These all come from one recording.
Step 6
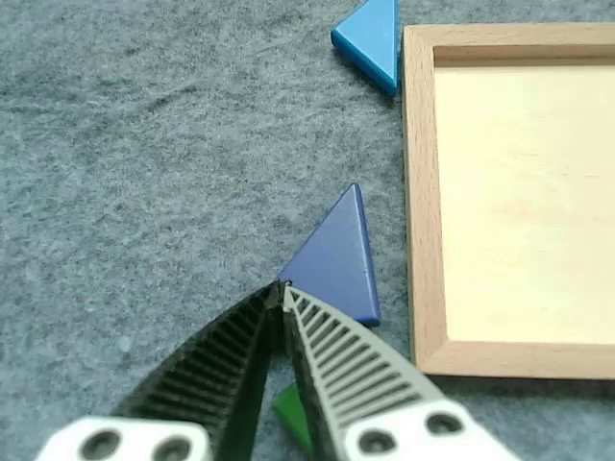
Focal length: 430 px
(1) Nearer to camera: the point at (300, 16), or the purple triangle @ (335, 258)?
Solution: purple triangle @ (335, 258)
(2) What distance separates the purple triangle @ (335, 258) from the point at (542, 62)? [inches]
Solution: 4.1
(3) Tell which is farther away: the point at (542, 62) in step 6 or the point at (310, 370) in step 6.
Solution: point at (542, 62) in step 6
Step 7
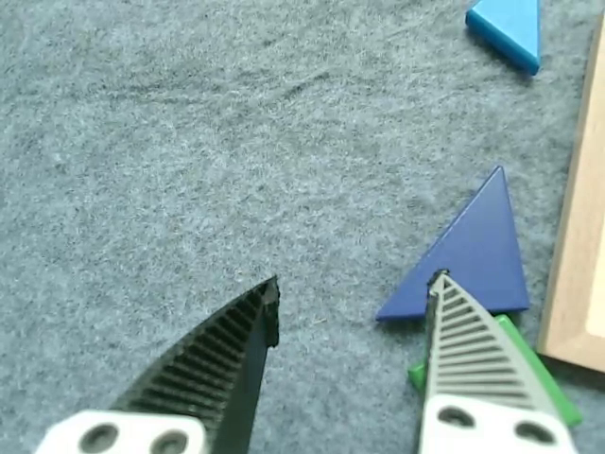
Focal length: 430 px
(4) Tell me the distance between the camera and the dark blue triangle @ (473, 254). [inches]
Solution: 5.3
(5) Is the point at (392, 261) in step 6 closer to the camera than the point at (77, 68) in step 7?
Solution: yes
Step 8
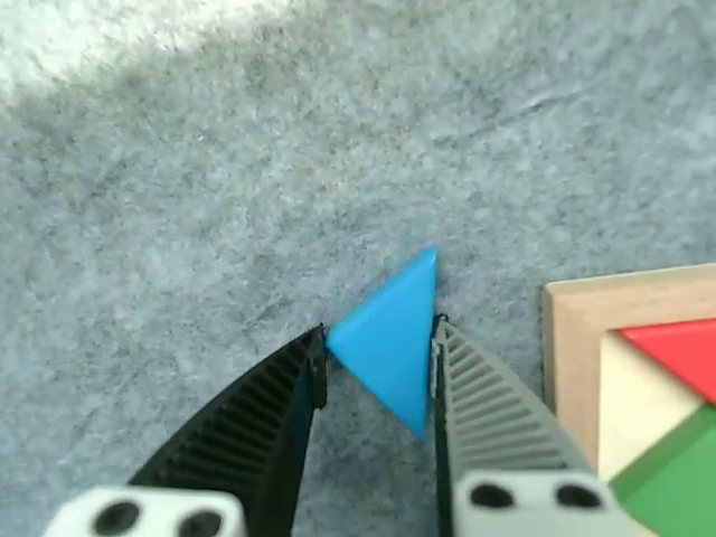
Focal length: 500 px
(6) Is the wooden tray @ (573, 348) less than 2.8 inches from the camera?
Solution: no
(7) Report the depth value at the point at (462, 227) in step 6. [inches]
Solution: 5.7
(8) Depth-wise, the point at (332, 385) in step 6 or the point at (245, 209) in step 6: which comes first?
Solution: point at (332, 385) in step 6
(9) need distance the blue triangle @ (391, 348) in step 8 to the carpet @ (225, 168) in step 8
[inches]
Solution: 2.2
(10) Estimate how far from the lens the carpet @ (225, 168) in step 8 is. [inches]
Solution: 4.4
